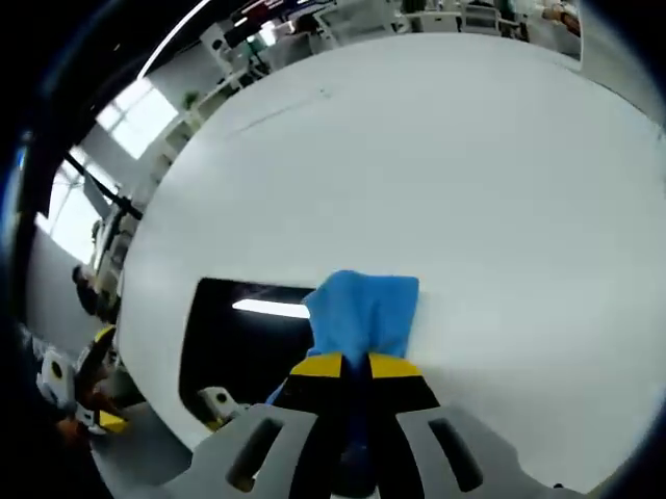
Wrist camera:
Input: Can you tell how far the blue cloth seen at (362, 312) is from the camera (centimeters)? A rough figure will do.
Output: 11 cm from the camera.
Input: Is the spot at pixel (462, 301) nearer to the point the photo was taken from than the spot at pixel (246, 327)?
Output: yep
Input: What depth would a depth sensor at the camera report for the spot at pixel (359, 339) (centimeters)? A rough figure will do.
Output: It's about 10 cm away.
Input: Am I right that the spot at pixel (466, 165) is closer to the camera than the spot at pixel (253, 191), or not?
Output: yep
